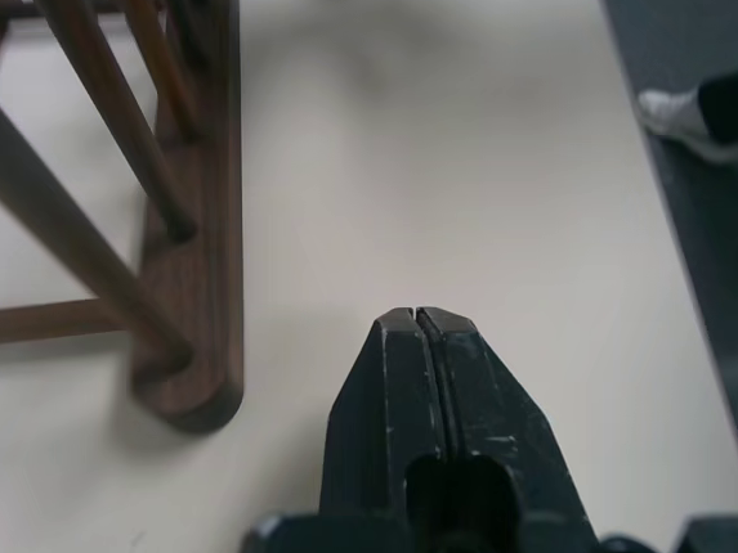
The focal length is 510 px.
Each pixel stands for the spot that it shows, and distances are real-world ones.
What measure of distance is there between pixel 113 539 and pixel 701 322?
17.9 cm

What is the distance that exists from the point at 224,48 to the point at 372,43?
2.62 inches

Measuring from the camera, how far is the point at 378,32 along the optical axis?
22.6cm

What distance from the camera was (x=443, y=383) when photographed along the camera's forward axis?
69 millimetres

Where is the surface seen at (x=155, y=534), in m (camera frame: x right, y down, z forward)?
(-0.053, 0.064, 0.125)

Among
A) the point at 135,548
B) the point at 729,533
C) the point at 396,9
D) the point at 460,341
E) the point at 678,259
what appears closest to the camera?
the point at 729,533

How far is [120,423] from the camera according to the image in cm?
13.9

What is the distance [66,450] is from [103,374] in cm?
2.2

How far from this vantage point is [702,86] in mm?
1039

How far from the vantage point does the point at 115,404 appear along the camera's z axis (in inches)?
5.57

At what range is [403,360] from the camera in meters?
0.074

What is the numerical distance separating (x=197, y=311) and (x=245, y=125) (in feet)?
0.301

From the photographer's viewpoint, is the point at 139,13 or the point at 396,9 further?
the point at 396,9

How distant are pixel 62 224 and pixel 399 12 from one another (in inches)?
7.66

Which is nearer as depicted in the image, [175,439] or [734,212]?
[175,439]

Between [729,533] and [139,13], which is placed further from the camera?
[139,13]

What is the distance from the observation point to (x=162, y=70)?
152 mm

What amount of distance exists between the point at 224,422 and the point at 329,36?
0.562 feet

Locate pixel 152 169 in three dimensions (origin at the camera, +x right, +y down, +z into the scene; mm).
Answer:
(-54, -27, 127)

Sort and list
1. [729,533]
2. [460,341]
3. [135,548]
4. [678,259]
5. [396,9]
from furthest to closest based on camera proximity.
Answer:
[396,9]
[678,259]
[135,548]
[460,341]
[729,533]

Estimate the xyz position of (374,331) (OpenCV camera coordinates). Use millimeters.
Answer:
(1, 9, 84)

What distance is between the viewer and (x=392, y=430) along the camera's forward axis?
0.203 feet

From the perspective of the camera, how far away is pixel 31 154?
0.282 ft
